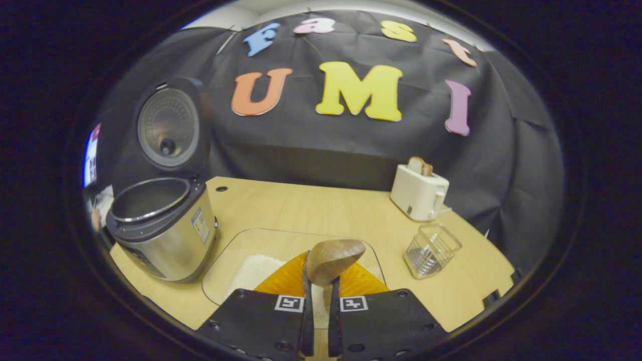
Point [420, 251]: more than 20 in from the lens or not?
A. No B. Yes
A. No
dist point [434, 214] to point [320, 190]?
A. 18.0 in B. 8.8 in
A. 18.0 in
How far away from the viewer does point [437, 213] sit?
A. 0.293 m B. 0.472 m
B. 0.472 m
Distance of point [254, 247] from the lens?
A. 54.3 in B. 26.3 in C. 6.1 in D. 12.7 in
D. 12.7 in
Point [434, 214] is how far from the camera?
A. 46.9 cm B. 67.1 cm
A. 46.9 cm
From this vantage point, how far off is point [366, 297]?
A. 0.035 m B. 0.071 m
B. 0.071 m
